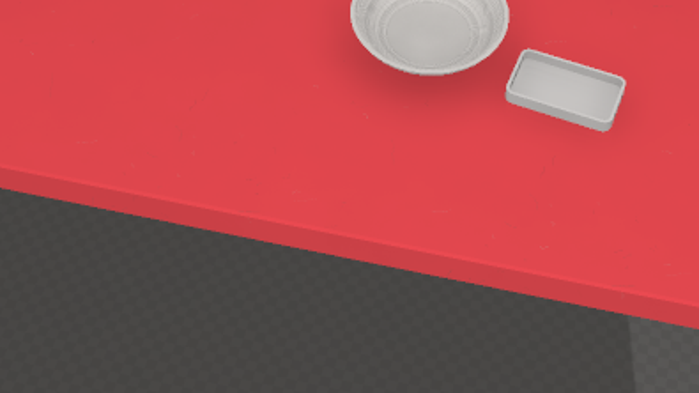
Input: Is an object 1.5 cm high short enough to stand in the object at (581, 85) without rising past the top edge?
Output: No.
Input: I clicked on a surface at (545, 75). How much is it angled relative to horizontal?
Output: 1 deg.
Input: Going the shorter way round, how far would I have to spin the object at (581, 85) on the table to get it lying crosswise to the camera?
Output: 23 deg.
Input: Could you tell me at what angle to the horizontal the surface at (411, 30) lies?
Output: 0 deg.
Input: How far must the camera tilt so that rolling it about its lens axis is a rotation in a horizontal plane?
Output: 34 deg.
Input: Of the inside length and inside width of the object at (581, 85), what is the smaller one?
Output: 4.0 cm.
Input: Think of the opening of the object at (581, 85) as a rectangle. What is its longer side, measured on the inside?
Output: 7.3 cm.
